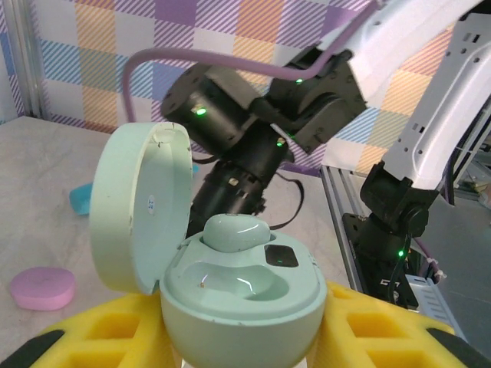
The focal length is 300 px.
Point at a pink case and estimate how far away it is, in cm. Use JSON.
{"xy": [40, 287], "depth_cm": 30.3}
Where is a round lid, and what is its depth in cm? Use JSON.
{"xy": [125, 198], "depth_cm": 5.2}
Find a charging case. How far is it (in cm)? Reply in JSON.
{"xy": [241, 287], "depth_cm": 6.7}
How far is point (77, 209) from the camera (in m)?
0.423
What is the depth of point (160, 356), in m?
0.062
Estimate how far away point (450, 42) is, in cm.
34.0
